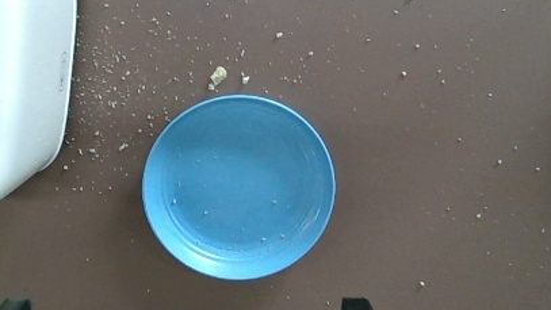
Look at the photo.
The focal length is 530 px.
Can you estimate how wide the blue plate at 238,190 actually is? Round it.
0.20 meters
